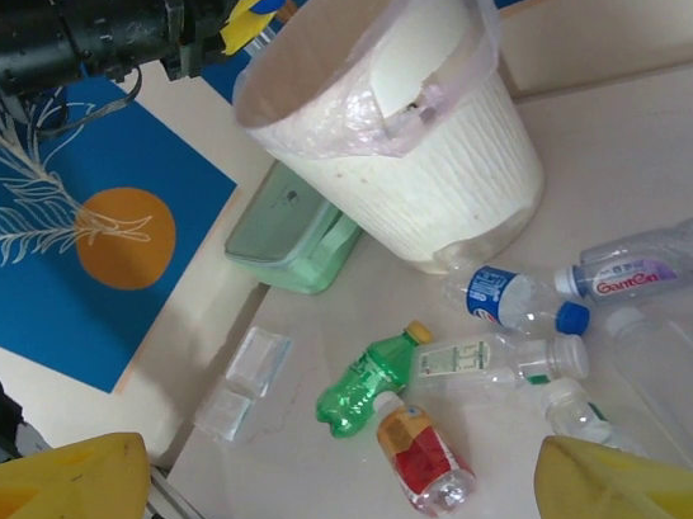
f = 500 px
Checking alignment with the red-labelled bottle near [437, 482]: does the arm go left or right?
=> right
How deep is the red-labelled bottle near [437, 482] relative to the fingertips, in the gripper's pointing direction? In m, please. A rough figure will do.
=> ~0.24 meters
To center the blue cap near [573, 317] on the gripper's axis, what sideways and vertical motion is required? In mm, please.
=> right by 214 millimeters and down by 164 millimeters
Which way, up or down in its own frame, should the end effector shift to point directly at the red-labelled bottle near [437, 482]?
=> down
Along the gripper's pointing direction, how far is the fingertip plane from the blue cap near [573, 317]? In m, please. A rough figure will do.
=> ~0.33 meters
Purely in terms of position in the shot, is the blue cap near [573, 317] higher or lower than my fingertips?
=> higher
